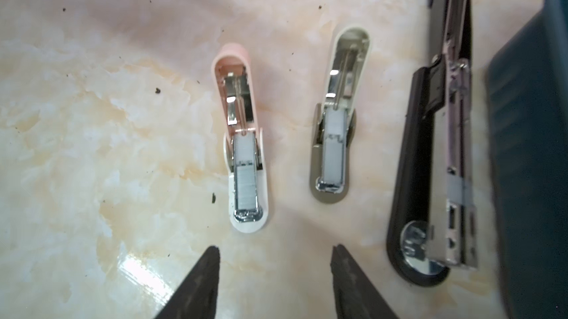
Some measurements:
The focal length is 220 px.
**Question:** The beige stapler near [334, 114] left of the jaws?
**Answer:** No.

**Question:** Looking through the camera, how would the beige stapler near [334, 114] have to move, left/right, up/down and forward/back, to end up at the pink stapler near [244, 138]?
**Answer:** Left: 6.2 centimeters, then down: 1.6 centimeters, then back: 0.4 centimeters.

